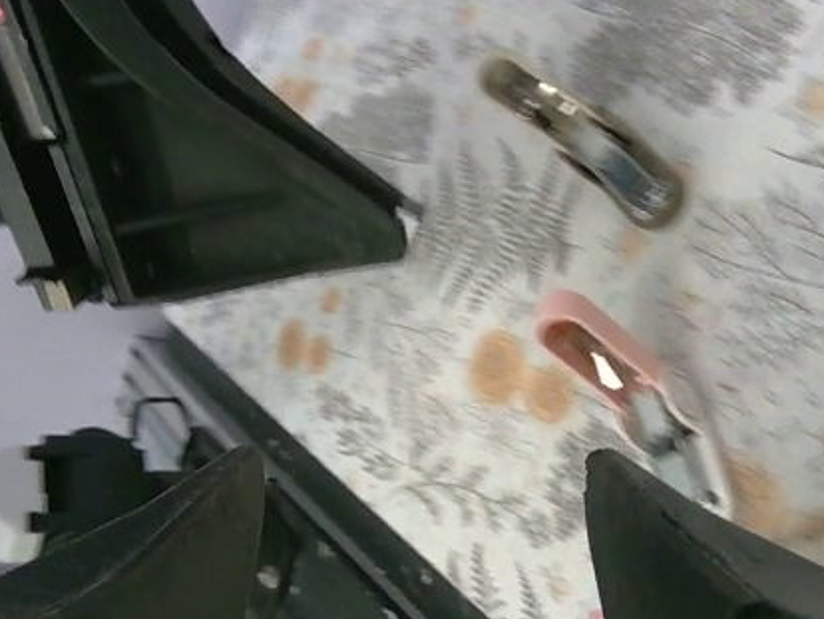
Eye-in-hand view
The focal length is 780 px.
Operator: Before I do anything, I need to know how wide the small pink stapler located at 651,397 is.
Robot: roughly 3.1cm
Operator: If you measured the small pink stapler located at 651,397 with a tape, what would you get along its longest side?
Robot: roughly 10.5cm
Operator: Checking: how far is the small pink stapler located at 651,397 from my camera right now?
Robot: roughly 31.0cm
